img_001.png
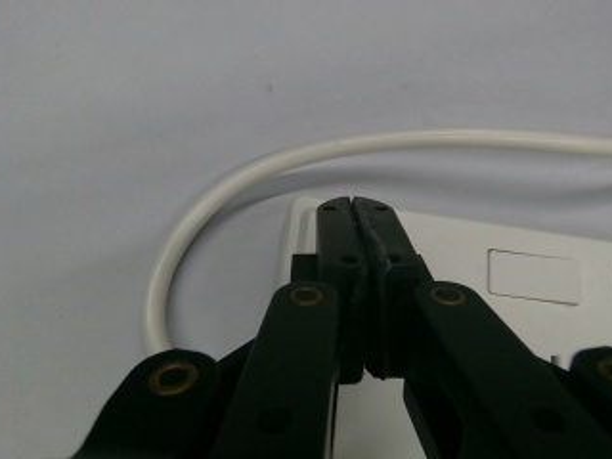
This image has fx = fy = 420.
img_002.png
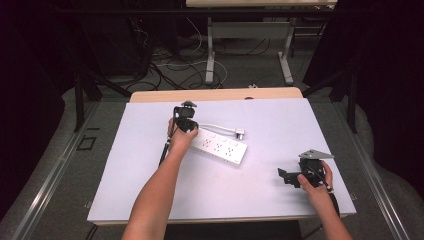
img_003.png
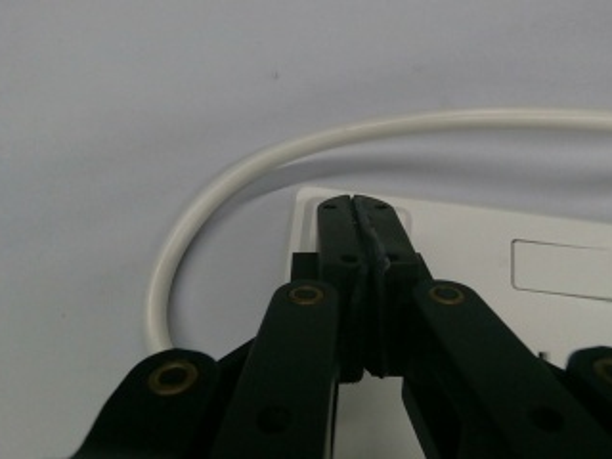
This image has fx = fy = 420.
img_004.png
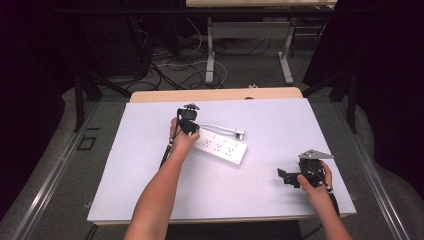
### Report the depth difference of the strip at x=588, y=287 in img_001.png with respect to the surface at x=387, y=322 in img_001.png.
about 1.7 in

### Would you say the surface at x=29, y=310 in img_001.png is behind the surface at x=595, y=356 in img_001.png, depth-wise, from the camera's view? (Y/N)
Y

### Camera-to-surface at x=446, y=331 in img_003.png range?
about 2.6 in

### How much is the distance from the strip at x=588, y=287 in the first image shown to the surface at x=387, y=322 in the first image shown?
about 3.3 in

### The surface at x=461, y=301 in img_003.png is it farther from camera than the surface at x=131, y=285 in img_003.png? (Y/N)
N

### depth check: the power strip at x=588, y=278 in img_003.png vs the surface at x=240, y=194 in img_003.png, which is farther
the surface at x=240, y=194 in img_003.png

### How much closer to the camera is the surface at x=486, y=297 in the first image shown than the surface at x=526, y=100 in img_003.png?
1.2 in

